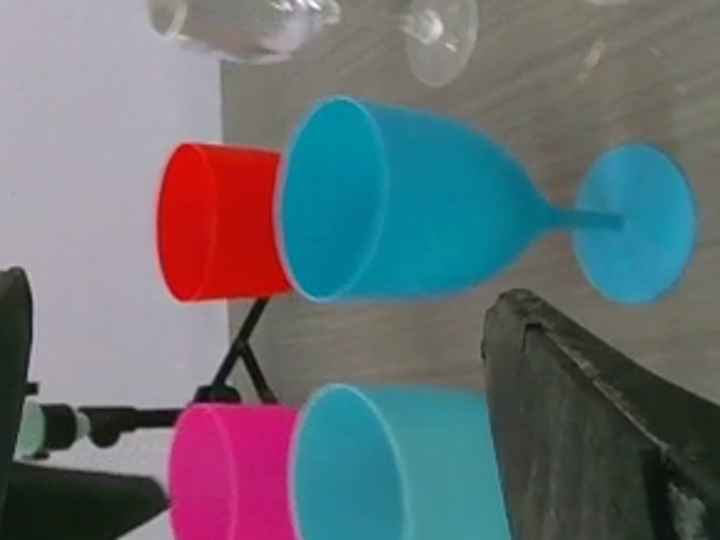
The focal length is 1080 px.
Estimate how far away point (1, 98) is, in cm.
92.2
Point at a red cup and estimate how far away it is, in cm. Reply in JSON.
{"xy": [217, 257], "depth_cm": 52.8}
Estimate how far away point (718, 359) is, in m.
0.455
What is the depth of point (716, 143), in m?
0.464
